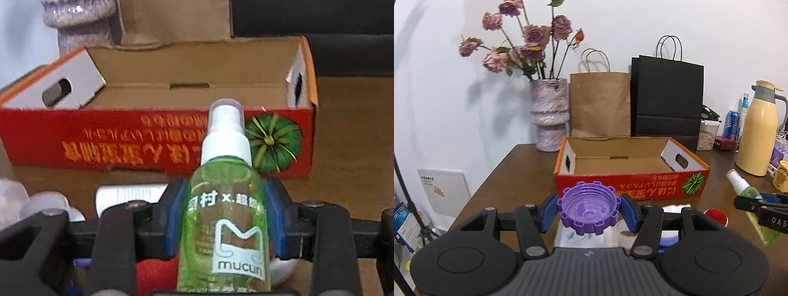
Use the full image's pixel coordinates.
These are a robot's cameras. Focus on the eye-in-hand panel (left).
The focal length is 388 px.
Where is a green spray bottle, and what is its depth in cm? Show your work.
Position in the image: (225, 209)
Endpoints: (187, 196), (265, 196)
Size in the image = 265 − 187 = 78 px
Real size ≈ 2.5 cm
Distance = focal length × real size / size in the image = 388 × 2.5 / 78 = 12.4 cm
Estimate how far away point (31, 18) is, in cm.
74.9
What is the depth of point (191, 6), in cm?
60.0
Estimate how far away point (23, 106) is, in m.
0.401
